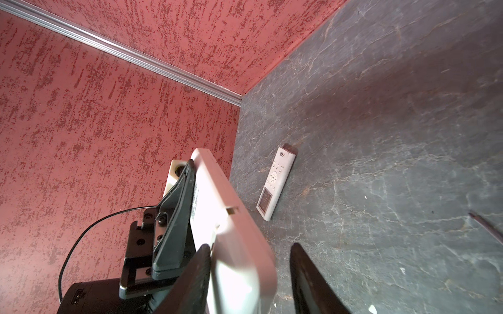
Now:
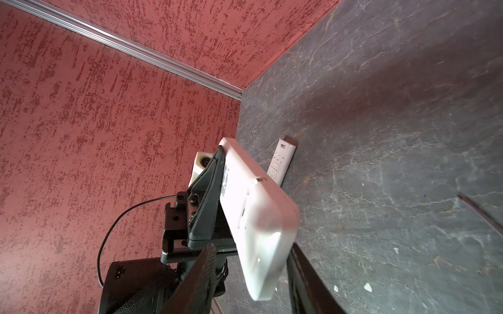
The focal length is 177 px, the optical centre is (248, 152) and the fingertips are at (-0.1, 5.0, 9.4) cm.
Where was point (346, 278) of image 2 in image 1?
[349, 297]
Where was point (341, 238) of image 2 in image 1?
[343, 254]
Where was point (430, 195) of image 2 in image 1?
[438, 211]
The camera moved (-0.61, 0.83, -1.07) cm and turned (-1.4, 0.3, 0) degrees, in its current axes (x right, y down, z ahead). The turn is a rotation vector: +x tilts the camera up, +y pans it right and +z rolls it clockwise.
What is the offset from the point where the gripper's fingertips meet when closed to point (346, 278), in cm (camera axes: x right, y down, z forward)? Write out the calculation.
Same point in image 1: (349, 297)
Lens distortion: small
Corrected for the turn = (349, 297) rotated by (1.4, -0.3, 0) degrees = (346, 290)
Parallax in y = 290 - 278 = 12 px
Pixels from centre = 290 - 152 = 138 px
Depth = (focal length * move down - pixels from centre * move ahead) / parallax = (177 * 0.83 - 138 * (-1.07)) / 12 = (146.91 - (-147.66)) / 12 = 294.57 / 12 = 24.5 cm
Right of the camera ≈ 13.6 cm
Down from the camera ≈ 16.3 cm
From the fingertips = (right, down, depth) - fingertips = (13.6, 16.3, 24.5) - (-0.1, 5.0, 9.4) = (13.7, 11.3, 15.1) cm
Between the fingers? no
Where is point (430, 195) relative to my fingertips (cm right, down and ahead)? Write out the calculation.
Same point in image 1: (438, 211)
Lens distortion: small
Corrected for the turn = (438, 211) rotated by (1.4, -0.3, 0) degrees = (435, 206)
Parallax in y = 206 - 195 = 11 px
Pixels from centre = 206 - 152 = 54 px
Depth = (focal length * move down - pixels from centre * move ahead) / parallax = (177 * 0.83 - 54 * (-1.07)) / 11 = (146.91 - (-57.78)) / 11 = 204.69 / 11 = 18.6 cm
Right of the camera ≈ 19.2 cm
Down from the camera ≈ 4.2 cm
From the fingertips = (right, down, depth) - fingertips = (19.2, 4.2, 18.6) - (-0.1, 5.0, 9.4) = (19.3, -0.8, 9.2) cm
Between the fingers? no
